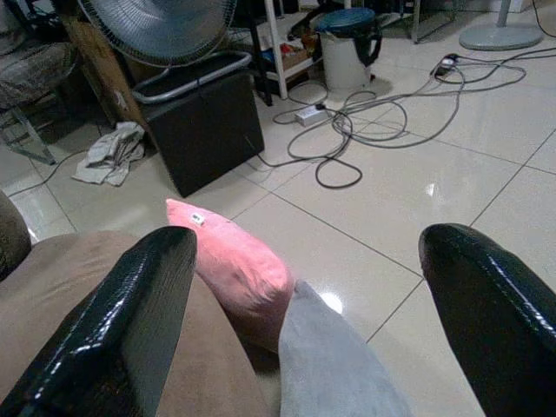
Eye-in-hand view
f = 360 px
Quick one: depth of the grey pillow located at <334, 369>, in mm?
The camera sees the grey pillow located at <334, 369> at a depth of 341 mm.
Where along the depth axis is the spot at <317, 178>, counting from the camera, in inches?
The estimated depth of the spot at <317, 178> from the camera is 44.4 in.
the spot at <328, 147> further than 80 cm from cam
yes
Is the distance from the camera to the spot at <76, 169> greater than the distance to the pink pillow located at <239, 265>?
yes
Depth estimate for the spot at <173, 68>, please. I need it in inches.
From where the picture was taken, the spot at <173, 68> is about 45.4 in away.
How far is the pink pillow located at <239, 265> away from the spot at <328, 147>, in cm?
Between the pink pillow located at <239, 265> and the spot at <328, 147>, the distance is 85.1 cm.
